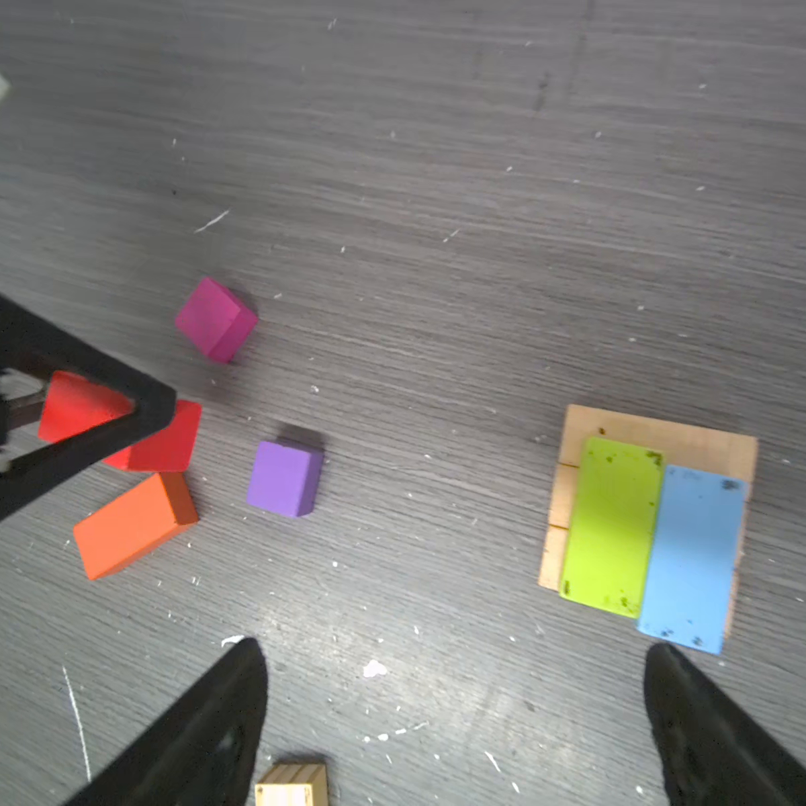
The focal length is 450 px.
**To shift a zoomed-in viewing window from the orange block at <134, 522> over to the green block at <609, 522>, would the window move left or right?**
Right

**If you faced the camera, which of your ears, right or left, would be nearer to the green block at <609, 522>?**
Left

